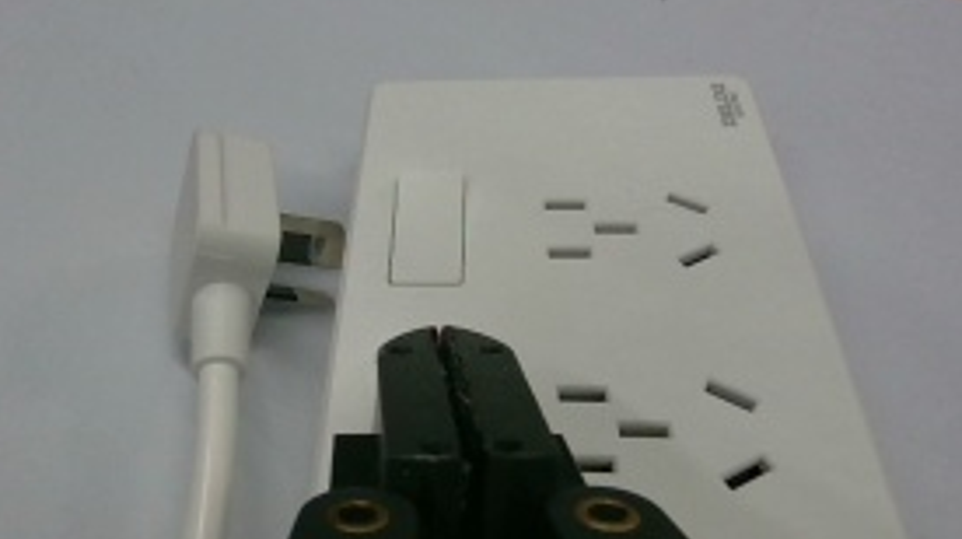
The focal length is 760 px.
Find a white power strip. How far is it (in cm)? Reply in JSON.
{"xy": [571, 229], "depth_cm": 14.6}
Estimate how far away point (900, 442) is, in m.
0.140
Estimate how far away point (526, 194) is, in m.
0.153
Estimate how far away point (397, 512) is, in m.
0.071
